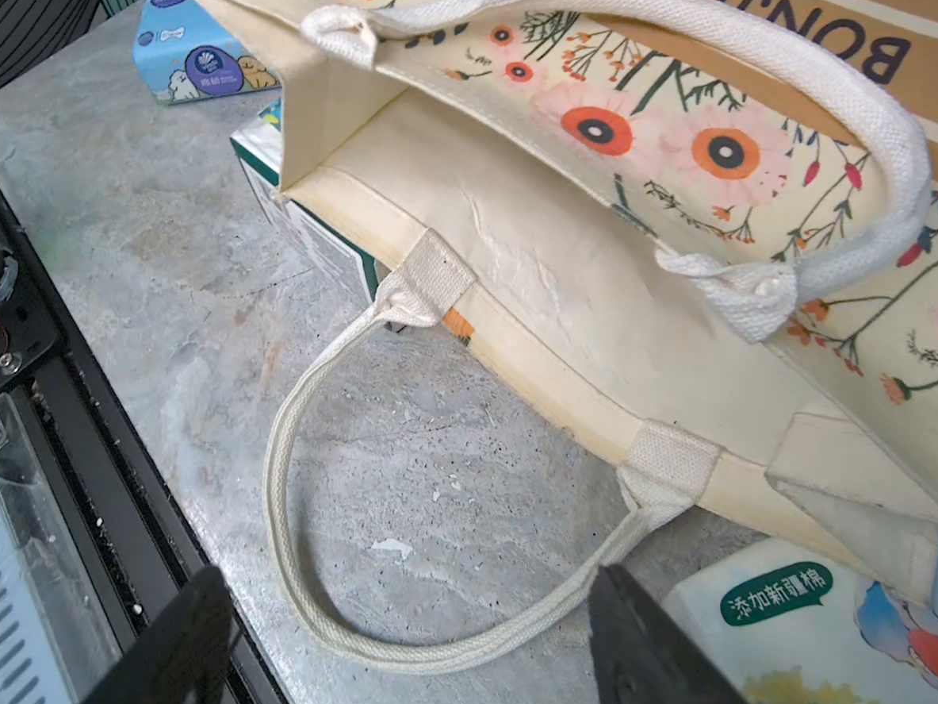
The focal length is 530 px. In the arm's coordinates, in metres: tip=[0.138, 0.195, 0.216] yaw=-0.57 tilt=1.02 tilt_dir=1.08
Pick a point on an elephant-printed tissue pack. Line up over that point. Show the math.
Elephant-printed tissue pack: at (907, 661)
Going straight down, the gripper lands at: (455, 627)
Error right in the image ~ 0.171 m
Error up in the image ~ -0.011 m
Image right, in the arm's axes = (cos(yaw), sin(yaw)) = (cos(-0.57), sin(-0.57)) = (0.842, -0.540)
Image up, in the arm's axes = (-sin(yaw), cos(yaw)) = (0.540, 0.842)
Move = error right * image right + error up * image up = 0.171 * (0.842, -0.540) + (-0.011) * (0.540, 0.842) = (0.138, -0.102) m
New position = tip + move = (0.138, 0.195) + (0.138, -0.102) = (0.276, 0.093) m
Length of the move = sqrt(0.138**2 + (-0.102)**2) = 0.172 m
Lined up before the move (within 0.02 m)? 0.172 >= 0.02, so no
